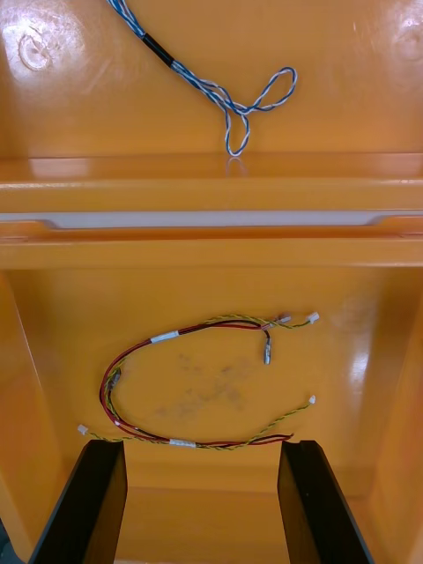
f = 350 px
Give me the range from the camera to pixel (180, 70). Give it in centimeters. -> 18.6
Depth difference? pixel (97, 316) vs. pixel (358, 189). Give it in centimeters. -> 10.9
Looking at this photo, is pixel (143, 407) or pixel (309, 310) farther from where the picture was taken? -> pixel (143, 407)
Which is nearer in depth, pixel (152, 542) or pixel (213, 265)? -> pixel (213, 265)
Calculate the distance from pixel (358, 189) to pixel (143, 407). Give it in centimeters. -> 24.2
